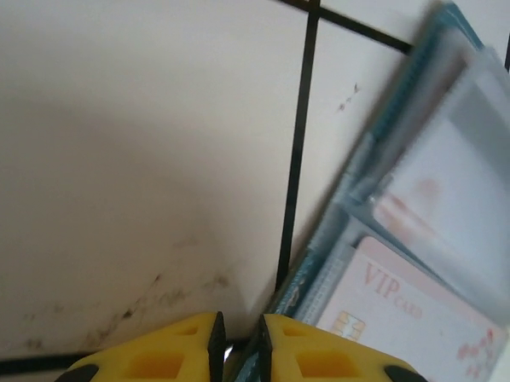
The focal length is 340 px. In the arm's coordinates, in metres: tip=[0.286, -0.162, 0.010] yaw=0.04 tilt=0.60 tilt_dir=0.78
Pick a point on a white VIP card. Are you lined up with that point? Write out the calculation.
White VIP card: at (385, 306)
Where the gripper would land if lowered straight down: (235, 325)
Offset right in the image ≈ 0.046 m
Offset up in the image ≈ 0.001 m
Image right, in the arm's axes = (cos(yaw), sin(yaw)) = (cos(0.04), sin(0.04)) = (0.999, 0.040)
Image up, in the arm's axes = (-sin(yaw), cos(yaw)) = (-0.040, 0.999)
Move = offset right * image right + offset up * image up = 0.046 * (0.999, 0.040) + 0.001 * (-0.040, 0.999) = (0.046, 0.003) m
Target = tip + move = (0.286, -0.162) + (0.046, 0.003) = (0.332, -0.159) m
Distance to move = sqrt(0.046^2 + 0.003^2) = 0.046 m
Lined up (within 0.02 m)? 0.046 >= 0.02, so no
